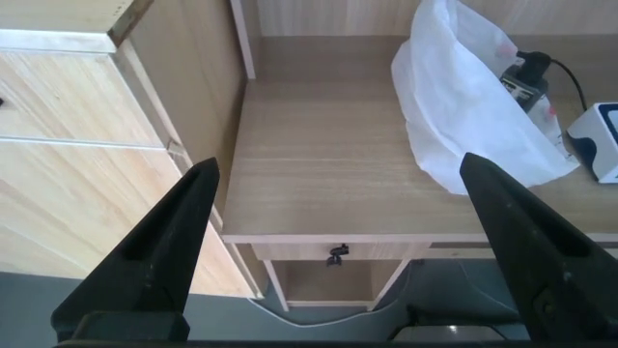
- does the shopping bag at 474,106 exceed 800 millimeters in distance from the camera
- No.
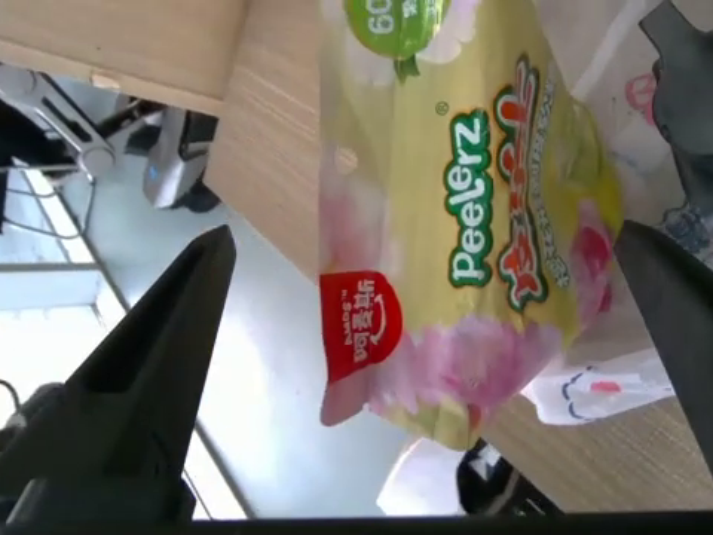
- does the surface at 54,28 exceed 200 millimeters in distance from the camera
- Yes.
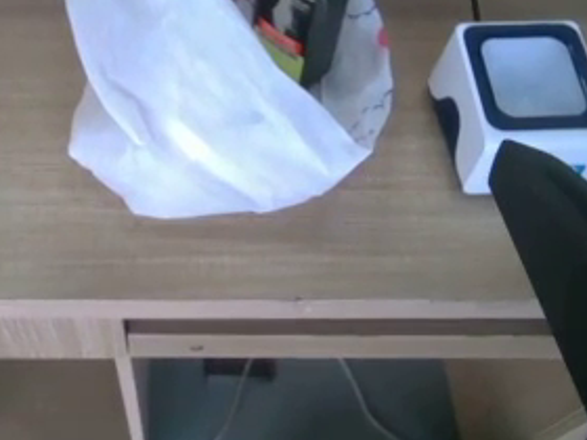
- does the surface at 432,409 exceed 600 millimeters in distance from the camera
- Yes.
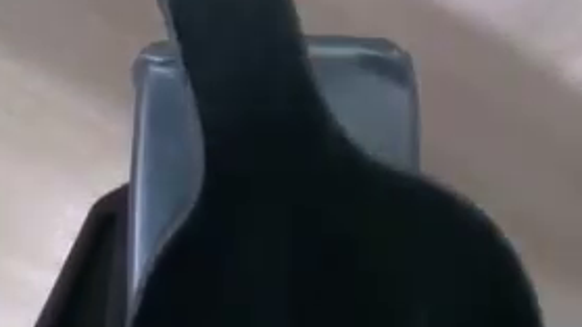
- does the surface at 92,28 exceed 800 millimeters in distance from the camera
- No.
